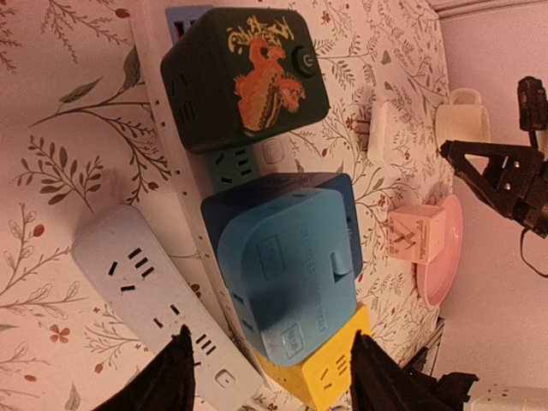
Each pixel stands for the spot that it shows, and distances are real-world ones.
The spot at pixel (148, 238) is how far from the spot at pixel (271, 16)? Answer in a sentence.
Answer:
I get 0.122m.
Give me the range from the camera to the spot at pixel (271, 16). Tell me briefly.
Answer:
Looks like 0.106m.
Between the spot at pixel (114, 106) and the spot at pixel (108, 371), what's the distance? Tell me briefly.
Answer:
Around 0.169m.
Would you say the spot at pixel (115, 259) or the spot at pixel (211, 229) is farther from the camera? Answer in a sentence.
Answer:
The more distant is the spot at pixel (211, 229).
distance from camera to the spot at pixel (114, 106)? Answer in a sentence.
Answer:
The camera is 0.148m from the spot at pixel (114, 106).
